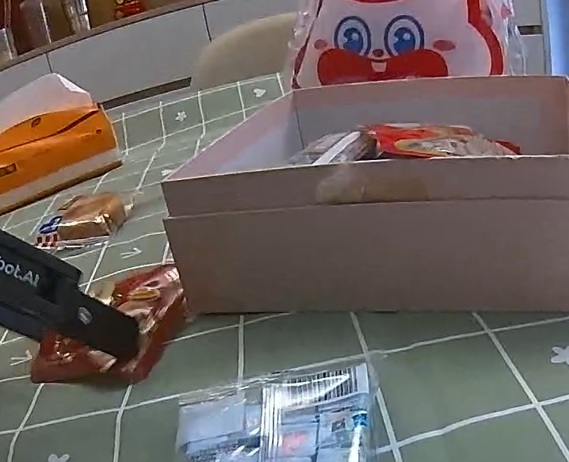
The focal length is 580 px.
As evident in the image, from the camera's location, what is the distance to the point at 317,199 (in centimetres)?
24.3

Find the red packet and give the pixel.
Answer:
(146, 305)

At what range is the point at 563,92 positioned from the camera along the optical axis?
0.363 meters

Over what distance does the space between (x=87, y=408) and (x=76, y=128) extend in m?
0.453

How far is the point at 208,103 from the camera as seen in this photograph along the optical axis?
0.729 meters

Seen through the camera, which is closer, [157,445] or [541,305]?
[157,445]

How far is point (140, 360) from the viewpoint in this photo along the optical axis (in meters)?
0.245

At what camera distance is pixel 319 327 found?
25.1 centimetres

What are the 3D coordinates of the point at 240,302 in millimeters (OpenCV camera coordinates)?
(-21, 33, 276)

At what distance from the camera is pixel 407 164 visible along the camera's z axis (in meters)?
0.227

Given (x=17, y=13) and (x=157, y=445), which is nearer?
(x=157, y=445)

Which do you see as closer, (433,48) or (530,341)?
(530,341)

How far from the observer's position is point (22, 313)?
0.611 ft

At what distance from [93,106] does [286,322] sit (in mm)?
474

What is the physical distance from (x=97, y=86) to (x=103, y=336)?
54.61 inches

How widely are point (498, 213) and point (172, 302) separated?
15.4 centimetres

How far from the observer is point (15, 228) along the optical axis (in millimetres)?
538

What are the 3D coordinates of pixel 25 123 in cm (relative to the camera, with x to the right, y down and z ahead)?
(-29.3, -13.2, 62.2)

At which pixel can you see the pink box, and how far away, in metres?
(403,257), 0.242 metres
